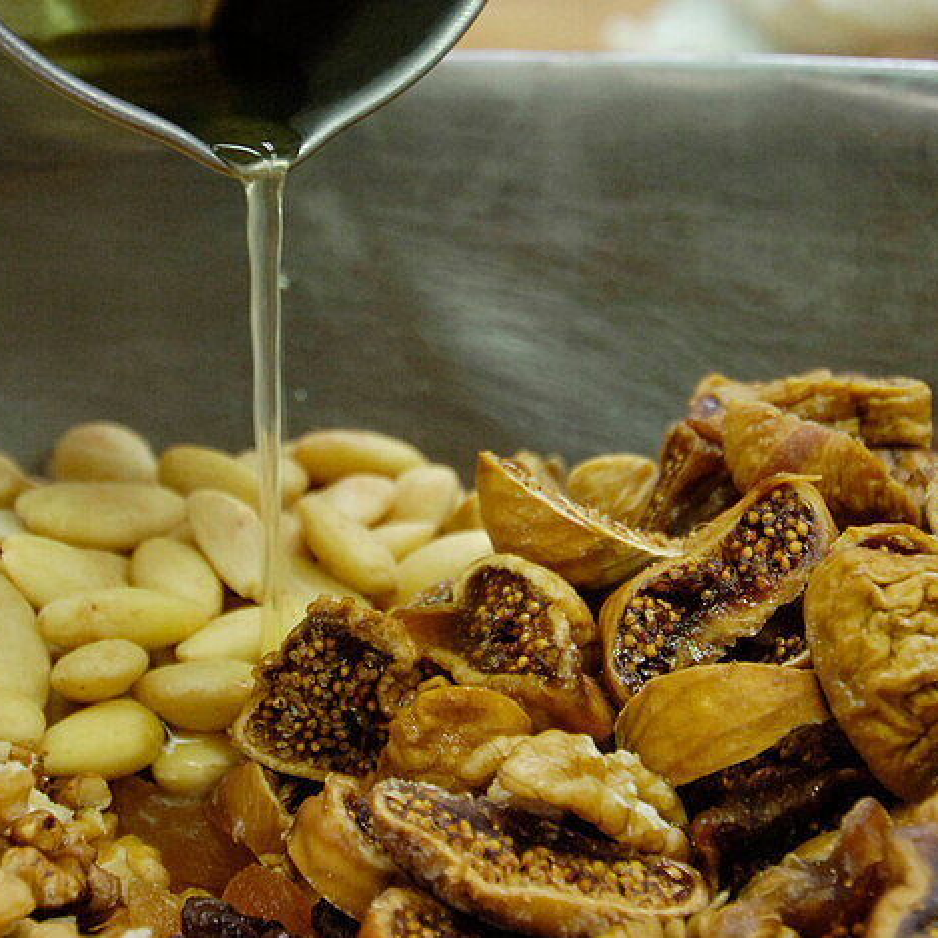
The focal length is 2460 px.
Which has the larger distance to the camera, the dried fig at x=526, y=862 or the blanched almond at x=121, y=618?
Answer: That's the blanched almond.
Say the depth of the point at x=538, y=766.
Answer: Its depth is about 29.9 centimeters.
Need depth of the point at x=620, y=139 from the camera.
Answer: Looks like 42.8 centimeters.
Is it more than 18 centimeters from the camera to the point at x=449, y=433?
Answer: yes
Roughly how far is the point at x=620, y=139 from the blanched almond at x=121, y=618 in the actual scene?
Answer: Somewhere around 12.7 centimeters.
